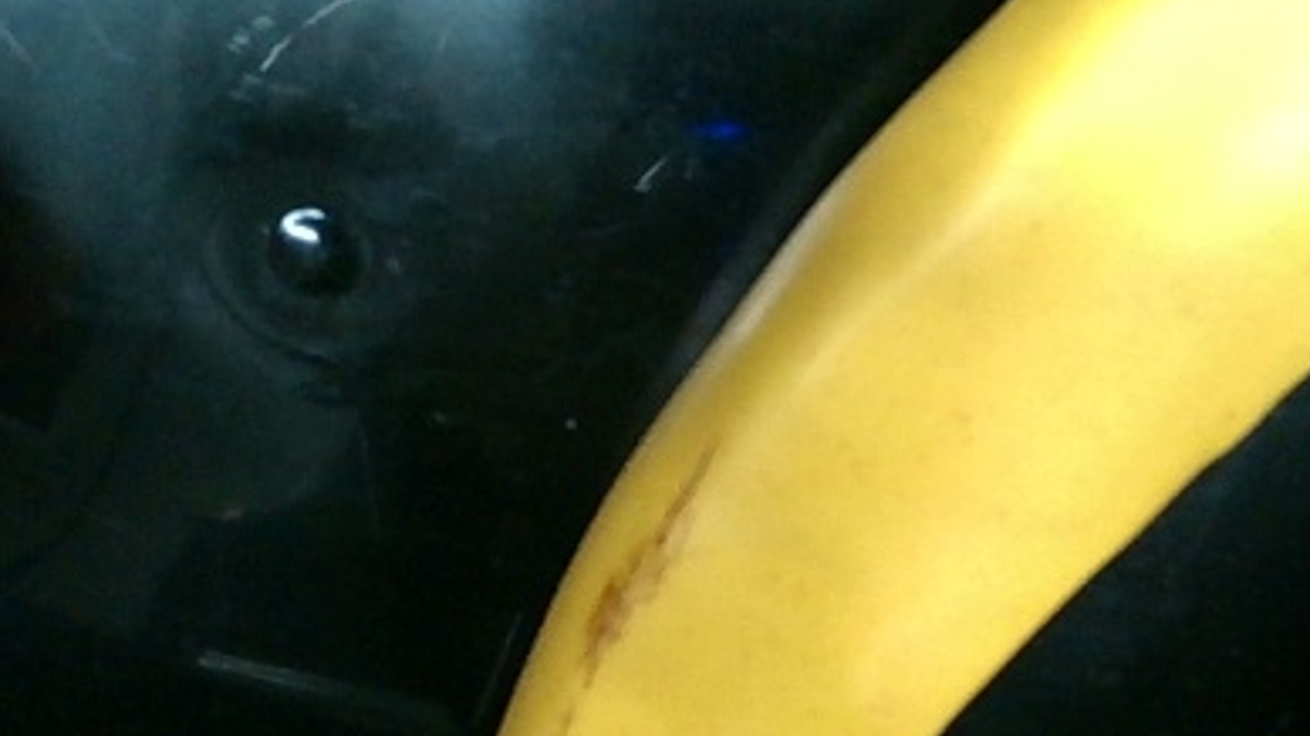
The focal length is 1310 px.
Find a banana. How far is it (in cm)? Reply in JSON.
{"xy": [1061, 410], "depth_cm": 9.9}
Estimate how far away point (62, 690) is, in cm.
16.0
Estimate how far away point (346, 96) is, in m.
0.137
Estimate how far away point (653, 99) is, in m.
0.137
